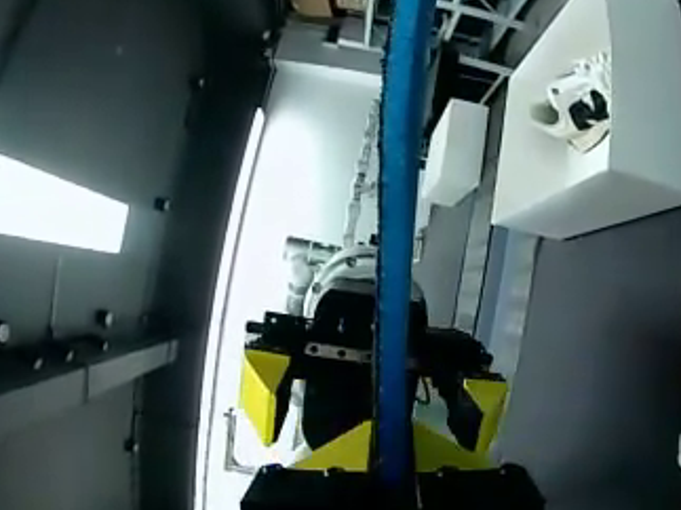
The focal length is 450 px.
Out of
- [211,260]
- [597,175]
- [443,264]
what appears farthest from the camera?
[211,260]

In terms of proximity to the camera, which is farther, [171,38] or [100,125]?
[171,38]

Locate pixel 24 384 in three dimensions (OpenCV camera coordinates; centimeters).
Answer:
(-200.9, 78.1, 216.8)

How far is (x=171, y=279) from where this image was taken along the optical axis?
190.17 inches

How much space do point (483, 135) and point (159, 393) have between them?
15.474 feet

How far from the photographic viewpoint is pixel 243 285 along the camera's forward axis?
4.85 m

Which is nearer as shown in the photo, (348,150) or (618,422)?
(618,422)

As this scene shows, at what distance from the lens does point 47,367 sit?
254.5 centimetres

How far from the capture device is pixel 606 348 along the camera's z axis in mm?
534

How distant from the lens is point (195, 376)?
4.77m

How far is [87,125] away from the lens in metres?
3.03

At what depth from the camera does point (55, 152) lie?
2726 mm

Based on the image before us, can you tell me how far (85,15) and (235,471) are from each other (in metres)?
3.18

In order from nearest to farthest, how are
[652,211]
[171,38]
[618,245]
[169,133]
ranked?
[652,211] → [618,245] → [171,38] → [169,133]

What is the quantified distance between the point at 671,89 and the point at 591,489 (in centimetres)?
53.7

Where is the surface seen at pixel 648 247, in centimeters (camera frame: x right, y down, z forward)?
(39.7, -1.1, 47.5)

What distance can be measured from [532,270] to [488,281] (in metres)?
0.33

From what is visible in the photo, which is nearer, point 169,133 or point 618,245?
point 618,245

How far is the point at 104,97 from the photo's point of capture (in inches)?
124.13

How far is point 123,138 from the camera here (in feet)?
11.88

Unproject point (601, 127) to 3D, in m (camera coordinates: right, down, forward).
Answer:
(0.416, -0.210, 0.603)

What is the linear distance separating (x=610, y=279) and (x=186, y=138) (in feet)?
16.55

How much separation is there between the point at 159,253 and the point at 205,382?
60.82 inches
